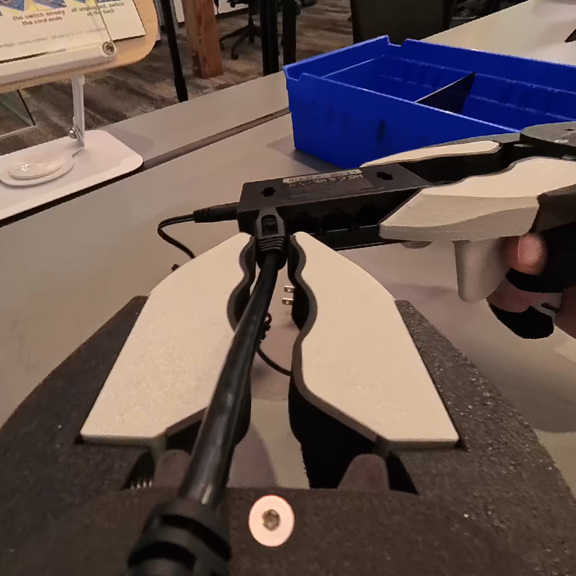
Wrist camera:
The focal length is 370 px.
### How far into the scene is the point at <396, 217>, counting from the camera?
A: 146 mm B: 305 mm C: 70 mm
A

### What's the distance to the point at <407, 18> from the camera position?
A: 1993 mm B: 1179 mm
B

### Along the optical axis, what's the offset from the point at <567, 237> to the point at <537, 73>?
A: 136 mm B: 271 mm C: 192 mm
B

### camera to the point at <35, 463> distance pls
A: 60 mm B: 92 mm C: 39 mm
A

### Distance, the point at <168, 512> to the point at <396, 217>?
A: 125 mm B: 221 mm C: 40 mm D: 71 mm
A

